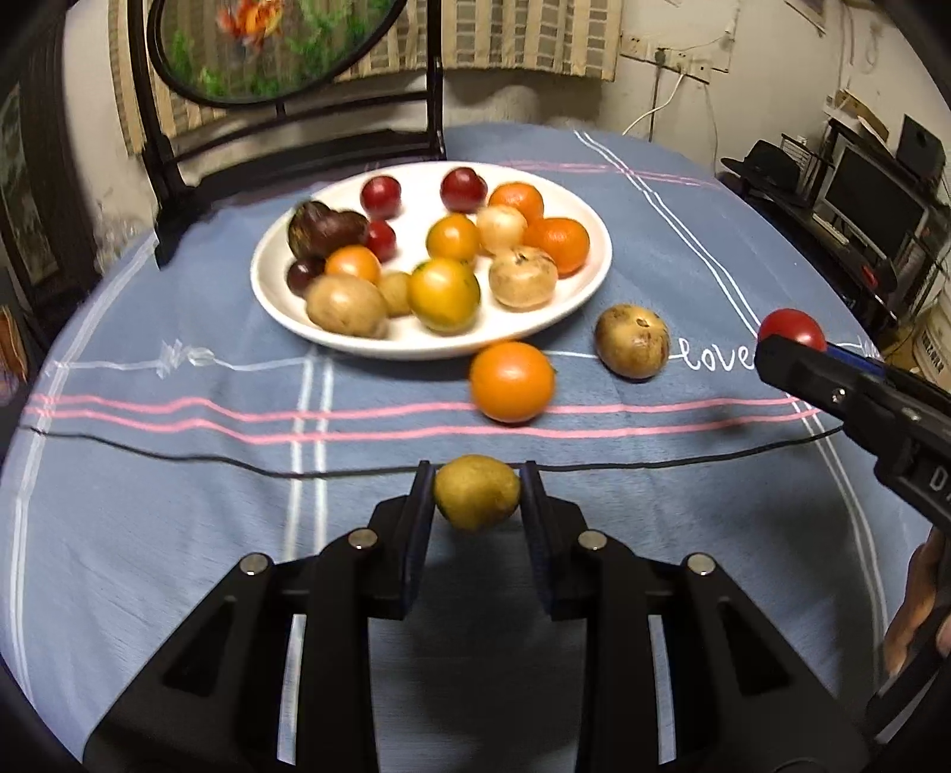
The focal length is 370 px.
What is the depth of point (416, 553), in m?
0.081
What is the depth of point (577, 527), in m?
0.086
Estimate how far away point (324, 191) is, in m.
0.282
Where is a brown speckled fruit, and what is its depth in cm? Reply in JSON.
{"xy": [632, 341], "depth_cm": 18.1}
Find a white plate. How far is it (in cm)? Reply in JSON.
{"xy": [571, 301], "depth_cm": 18.1}
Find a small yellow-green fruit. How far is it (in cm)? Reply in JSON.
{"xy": [477, 491], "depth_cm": 10.6}
